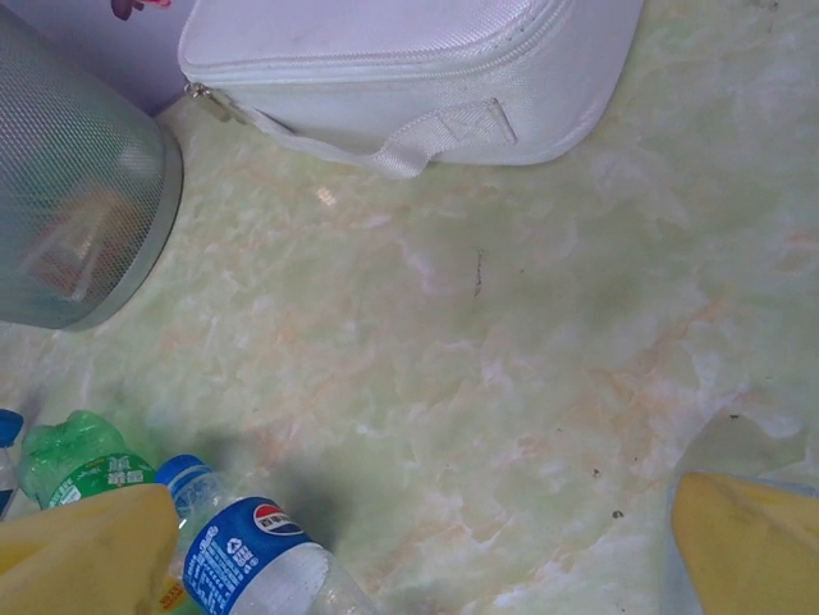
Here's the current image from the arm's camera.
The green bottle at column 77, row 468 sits 11.5 inches from the gripper's fingertips.
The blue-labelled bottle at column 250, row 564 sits 6.6 inches from the gripper's fingertips.
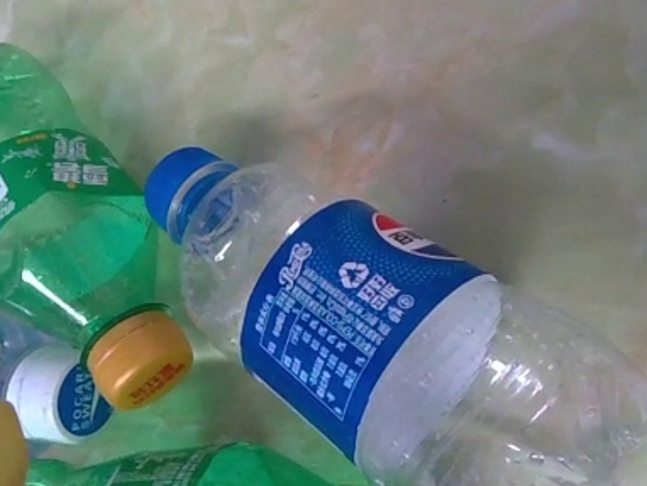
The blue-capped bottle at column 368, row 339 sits 2.0 inches from the gripper's fingertips.
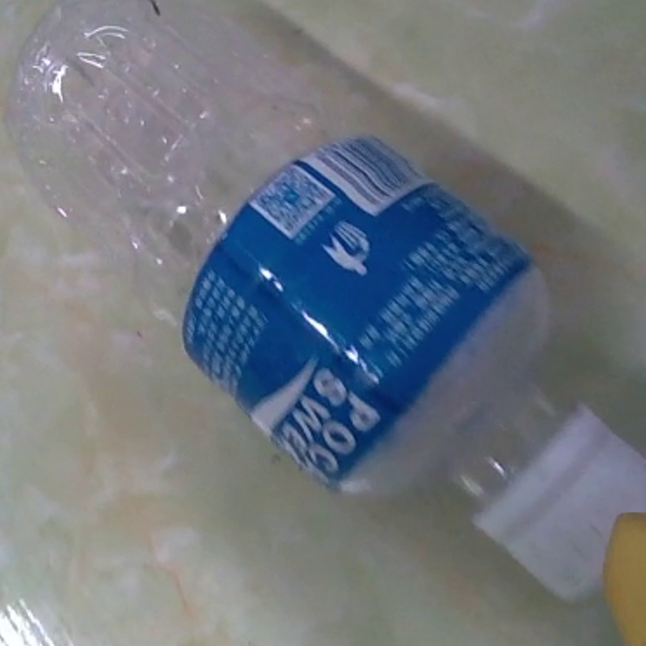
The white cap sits 2.2 inches from the gripper's fingertips.
